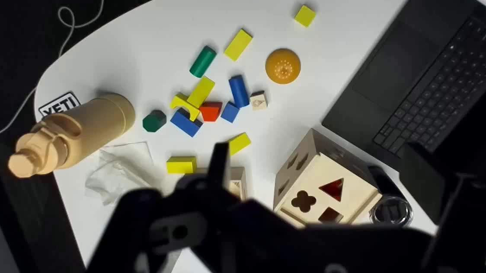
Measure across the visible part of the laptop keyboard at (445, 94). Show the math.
Physical size: about 9.7 cm
Endpoints: (429, 82), (466, 111)
Size in pixels = sqrt((466 - 429)^2 + (111 - 82)^2) = 47 px
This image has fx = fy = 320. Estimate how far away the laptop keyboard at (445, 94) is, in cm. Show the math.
Depth = focal length * physical size / size in pixels = 320 * 9.7 / 47 = 66.0 cm
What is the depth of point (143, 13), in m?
0.635
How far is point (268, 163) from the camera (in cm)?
71.4
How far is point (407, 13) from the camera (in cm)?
59.0
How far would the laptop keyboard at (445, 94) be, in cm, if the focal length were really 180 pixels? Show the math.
Depth = focal length * physical size / size in pixels = 180 * 9.7 / 47 = 37.1 cm
